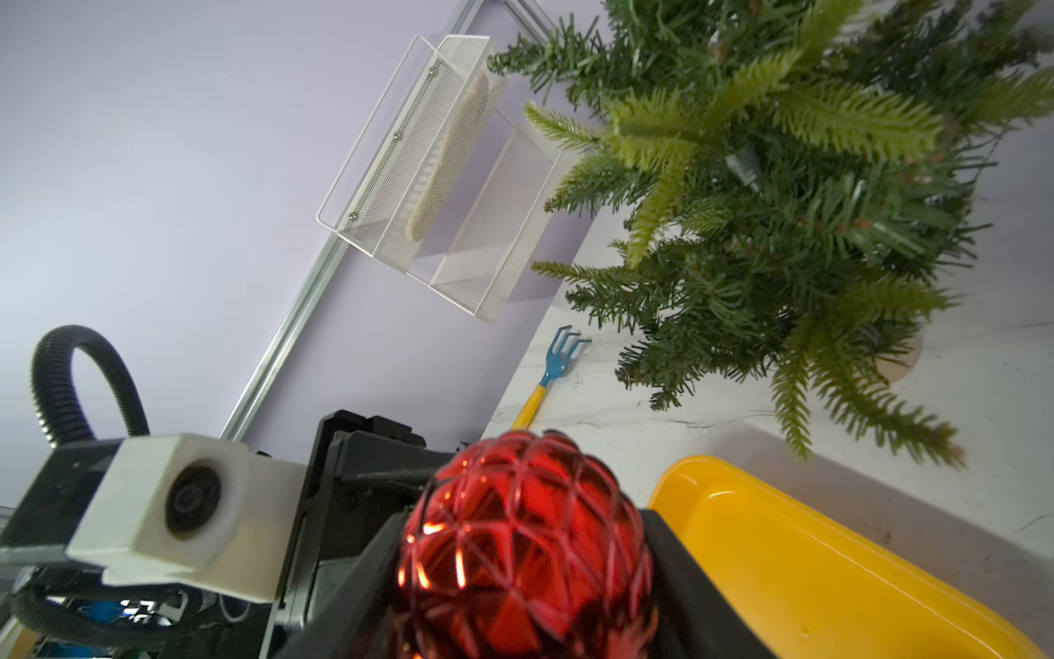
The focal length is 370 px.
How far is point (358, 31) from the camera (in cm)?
56.0
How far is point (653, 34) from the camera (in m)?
0.15
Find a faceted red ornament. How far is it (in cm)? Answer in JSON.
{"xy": [525, 559], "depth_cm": 6.3}
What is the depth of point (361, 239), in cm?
59.6
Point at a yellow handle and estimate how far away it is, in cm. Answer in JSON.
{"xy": [539, 392], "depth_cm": 65.1}
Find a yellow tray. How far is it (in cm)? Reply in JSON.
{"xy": [825, 596], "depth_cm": 29.1}
